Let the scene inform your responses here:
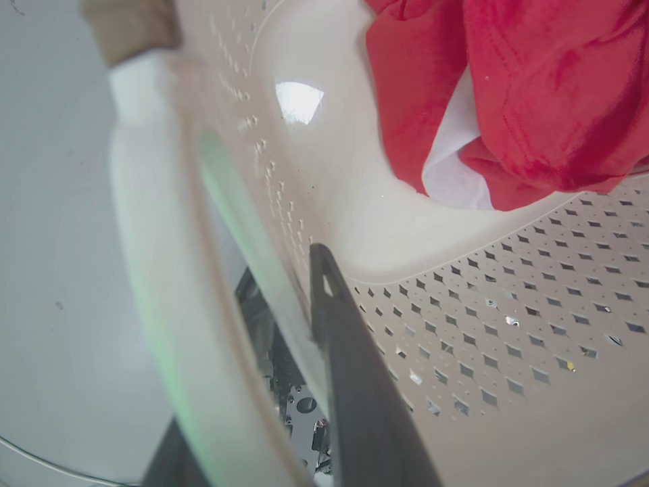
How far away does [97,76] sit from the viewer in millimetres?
385

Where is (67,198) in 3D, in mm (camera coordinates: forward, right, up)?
(426, -352, 62)

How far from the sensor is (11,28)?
348mm

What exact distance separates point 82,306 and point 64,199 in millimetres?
165

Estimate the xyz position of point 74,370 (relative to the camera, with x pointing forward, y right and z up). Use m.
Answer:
(0.490, -0.392, -0.201)

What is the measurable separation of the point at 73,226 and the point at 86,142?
123 millimetres

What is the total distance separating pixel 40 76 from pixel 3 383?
1.563 ft

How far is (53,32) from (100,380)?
491 millimetres

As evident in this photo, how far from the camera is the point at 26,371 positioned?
0.48 m

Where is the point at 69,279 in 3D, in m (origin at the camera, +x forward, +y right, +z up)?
(0.462, -0.377, -0.053)

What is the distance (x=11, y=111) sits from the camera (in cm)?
37.7

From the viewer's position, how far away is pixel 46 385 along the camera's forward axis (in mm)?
491

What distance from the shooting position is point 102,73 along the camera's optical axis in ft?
1.26

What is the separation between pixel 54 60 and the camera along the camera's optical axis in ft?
1.21

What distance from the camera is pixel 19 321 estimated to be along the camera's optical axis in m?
0.46

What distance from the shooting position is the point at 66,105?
1.275 feet
